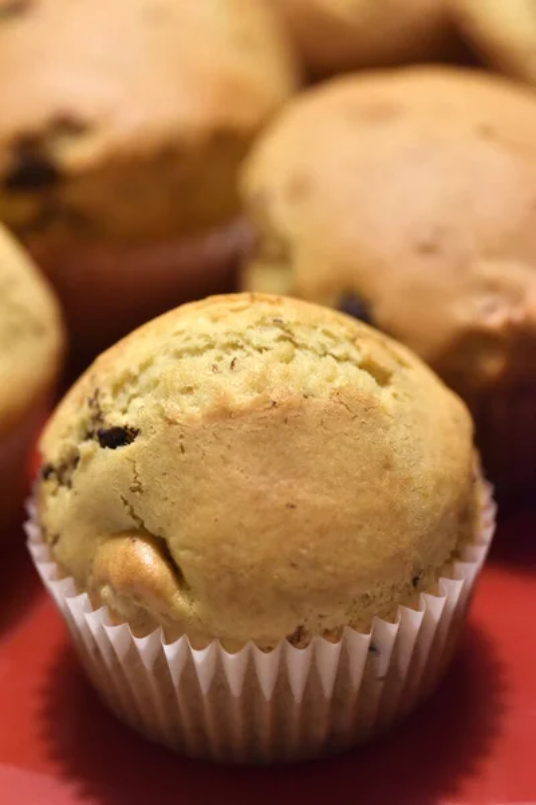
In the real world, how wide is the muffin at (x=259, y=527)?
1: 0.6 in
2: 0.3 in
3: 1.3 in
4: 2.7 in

4: 2.7 in

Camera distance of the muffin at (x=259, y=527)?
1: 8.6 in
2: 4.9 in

1: 8.6 in

